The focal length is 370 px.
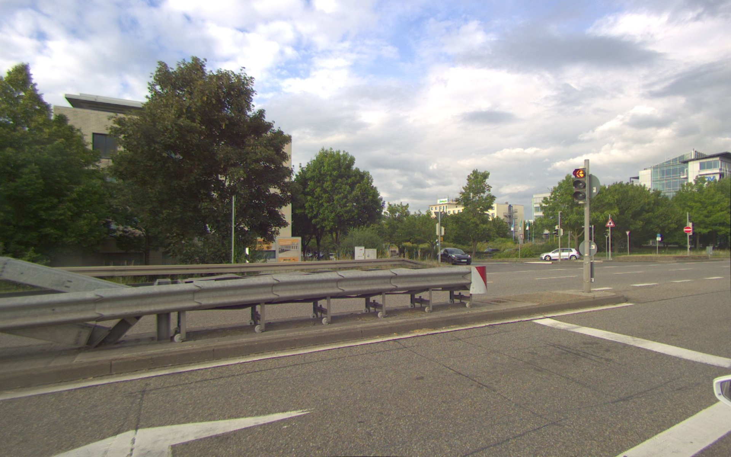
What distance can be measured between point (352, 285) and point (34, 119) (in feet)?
75.4

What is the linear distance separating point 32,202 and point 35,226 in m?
3.12

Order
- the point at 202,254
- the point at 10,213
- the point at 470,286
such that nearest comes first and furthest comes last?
the point at 470,286
the point at 202,254
the point at 10,213

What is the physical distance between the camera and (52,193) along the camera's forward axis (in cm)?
2023

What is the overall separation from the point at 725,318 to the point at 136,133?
18.0 metres

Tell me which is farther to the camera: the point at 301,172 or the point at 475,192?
the point at 475,192

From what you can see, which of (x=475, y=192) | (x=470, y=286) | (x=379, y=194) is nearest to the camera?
(x=470, y=286)

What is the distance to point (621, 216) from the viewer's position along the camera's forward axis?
169 ft

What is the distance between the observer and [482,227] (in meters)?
53.8

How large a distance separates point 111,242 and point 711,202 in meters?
83.9

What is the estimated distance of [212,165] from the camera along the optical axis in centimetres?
1697

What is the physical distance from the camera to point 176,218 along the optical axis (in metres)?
16.0

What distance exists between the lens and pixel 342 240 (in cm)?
3555

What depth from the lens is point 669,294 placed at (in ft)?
31.6

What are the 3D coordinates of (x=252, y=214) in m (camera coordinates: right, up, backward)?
(-5.33, 0.75, -17.32)

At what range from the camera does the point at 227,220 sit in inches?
648

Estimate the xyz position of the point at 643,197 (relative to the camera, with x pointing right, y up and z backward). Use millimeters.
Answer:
(37243, 4444, -50794)

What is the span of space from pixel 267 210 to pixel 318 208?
23.3 meters

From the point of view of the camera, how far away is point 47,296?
395 cm

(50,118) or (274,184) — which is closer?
(274,184)

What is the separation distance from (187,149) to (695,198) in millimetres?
79538

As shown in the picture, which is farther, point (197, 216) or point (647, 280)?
point (197, 216)

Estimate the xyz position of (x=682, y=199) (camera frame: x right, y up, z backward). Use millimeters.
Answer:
(53444, 5146, -63744)
